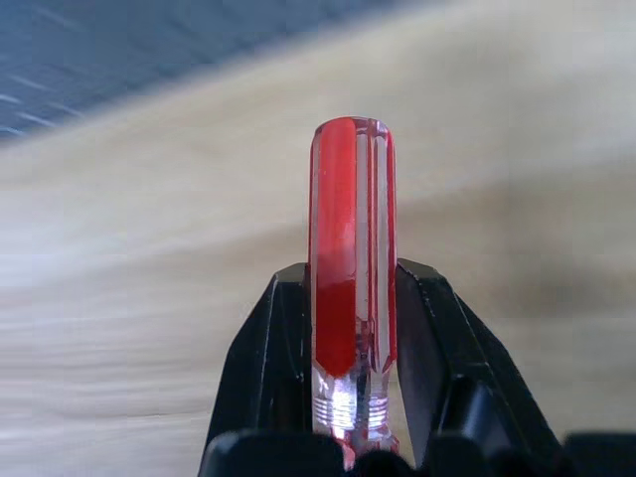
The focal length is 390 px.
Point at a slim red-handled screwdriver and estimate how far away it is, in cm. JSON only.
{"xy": [338, 220], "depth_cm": 9.6}
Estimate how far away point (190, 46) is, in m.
0.196
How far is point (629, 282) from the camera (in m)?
0.127
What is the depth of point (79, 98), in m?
0.222
